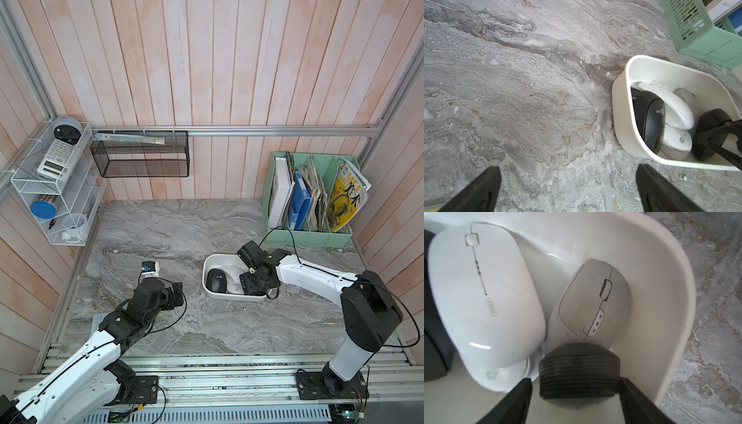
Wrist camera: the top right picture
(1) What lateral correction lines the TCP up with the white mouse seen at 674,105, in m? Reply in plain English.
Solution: The side-to-side move that centers the gripper on the white mouse seen at 674,105 is 0.178 meters right.
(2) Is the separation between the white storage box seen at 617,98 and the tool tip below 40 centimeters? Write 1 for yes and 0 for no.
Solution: 1
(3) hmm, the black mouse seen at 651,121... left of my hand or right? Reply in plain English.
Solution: To reach the black mouse seen at 651,121, the hand has to go right.
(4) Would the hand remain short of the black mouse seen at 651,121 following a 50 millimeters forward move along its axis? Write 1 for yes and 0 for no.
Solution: 1
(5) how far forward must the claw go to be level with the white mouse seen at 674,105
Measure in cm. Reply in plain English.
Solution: Only counting the approach direction, the white mouse seen at 674,105 is forward of the fingertip plane by 14.3 centimeters.
